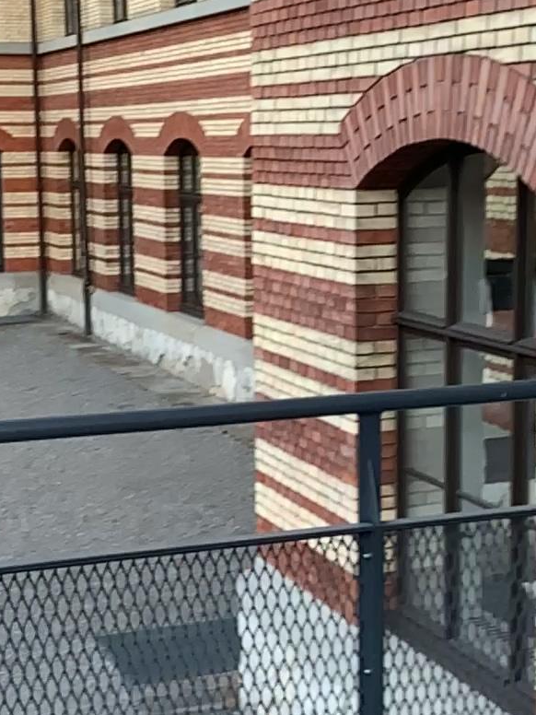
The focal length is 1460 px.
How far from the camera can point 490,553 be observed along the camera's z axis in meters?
2.46

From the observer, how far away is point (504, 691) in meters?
2.49

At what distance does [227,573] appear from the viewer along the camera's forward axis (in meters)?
2.27

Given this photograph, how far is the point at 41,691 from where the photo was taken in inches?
86.0

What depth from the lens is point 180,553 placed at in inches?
87.9
